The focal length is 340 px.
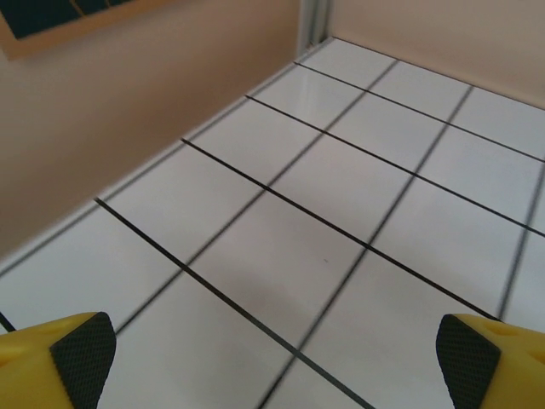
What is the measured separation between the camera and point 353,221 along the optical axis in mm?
281

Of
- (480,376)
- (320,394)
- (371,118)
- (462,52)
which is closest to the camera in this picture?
(480,376)

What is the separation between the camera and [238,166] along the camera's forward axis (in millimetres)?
319

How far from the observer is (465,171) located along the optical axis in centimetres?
32.2

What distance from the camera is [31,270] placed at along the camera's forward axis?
244 millimetres

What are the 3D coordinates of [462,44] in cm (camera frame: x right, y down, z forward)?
(24.3, -20.5, 42.3)

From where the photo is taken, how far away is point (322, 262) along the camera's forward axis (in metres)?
0.255

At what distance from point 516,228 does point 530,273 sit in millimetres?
42

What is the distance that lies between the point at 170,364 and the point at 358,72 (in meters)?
0.392

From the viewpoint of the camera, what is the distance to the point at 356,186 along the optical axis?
0.307 m

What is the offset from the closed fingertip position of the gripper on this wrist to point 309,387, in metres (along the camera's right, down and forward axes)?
(0.022, 0.074, 0.107)

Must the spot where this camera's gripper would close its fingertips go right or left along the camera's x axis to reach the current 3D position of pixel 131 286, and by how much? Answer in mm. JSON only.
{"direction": "left", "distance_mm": 101}

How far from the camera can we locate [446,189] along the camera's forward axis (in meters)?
0.307

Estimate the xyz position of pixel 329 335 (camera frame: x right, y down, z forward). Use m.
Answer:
(0.038, 0.085, 0.221)

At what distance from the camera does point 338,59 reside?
0.453 meters

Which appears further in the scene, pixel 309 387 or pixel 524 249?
pixel 524 249

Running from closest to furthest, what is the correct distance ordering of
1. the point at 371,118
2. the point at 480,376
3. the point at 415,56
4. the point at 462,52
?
the point at 480,376 → the point at 371,118 → the point at 462,52 → the point at 415,56

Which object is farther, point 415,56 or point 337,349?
point 415,56

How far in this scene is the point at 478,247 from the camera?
267 millimetres

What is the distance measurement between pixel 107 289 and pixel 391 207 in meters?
0.234

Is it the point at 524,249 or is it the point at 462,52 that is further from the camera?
the point at 462,52

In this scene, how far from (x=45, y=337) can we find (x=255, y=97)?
0.355m

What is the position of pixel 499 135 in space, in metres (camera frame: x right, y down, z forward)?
(0.246, -0.077, 0.359)

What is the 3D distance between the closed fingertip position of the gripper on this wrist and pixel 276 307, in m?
0.143

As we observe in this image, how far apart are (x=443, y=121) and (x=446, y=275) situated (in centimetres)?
20.0

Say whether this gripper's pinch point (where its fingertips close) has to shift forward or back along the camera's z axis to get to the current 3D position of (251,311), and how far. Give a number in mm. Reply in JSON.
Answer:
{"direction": "forward", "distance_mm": 136}

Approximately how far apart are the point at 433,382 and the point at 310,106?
289 millimetres
